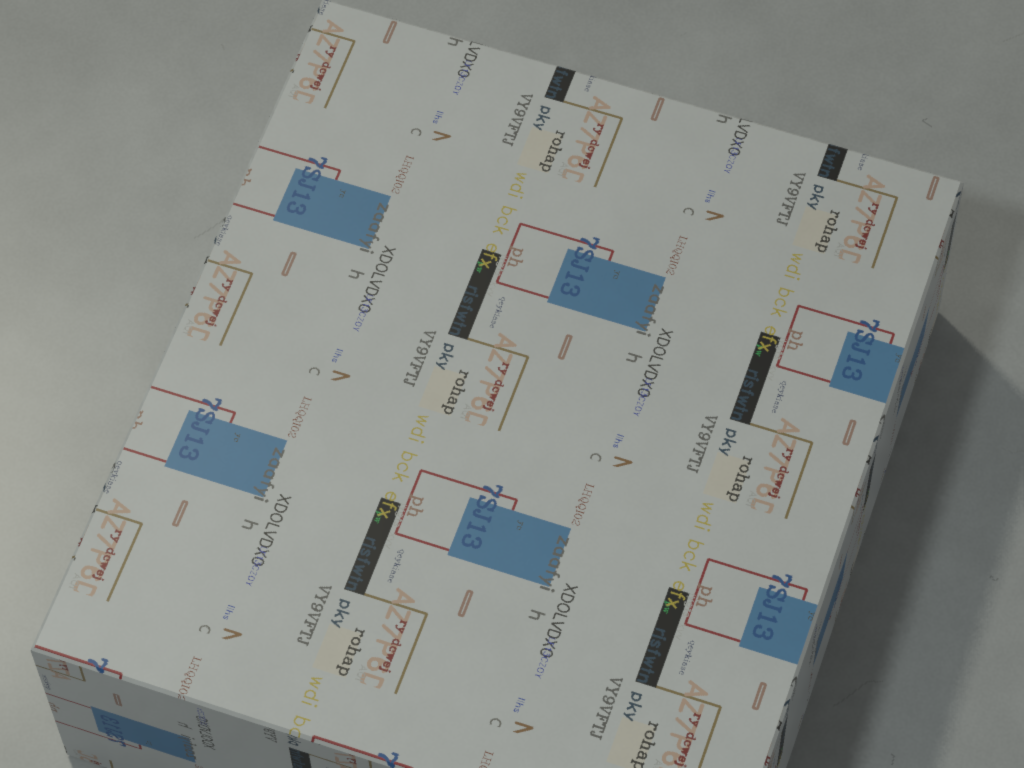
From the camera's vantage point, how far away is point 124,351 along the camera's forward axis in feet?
2.81

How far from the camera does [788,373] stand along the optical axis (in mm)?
778

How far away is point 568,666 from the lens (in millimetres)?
746

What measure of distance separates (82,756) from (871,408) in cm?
20.0

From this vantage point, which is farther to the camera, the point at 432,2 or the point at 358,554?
the point at 432,2

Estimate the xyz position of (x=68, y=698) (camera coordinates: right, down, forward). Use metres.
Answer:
(-0.099, 0.070, 0.769)

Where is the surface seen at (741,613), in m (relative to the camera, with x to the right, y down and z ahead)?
(0.050, 0.050, 0.751)

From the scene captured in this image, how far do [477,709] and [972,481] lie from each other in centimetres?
15.8

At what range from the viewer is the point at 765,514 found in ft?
2.50

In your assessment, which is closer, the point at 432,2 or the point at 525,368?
the point at 525,368

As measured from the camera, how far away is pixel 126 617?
75.2cm

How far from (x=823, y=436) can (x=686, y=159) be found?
3.08 inches

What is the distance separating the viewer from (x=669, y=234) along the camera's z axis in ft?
2.61

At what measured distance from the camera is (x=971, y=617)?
81.8cm

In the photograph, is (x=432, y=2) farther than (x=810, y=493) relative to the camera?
Yes

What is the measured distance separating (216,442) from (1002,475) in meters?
0.20

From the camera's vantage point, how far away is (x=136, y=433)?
77.3 centimetres

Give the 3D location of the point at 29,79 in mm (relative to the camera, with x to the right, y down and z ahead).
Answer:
(-125, -79, 893)

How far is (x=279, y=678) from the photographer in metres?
0.74

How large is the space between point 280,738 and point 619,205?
150mm

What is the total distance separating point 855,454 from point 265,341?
136mm
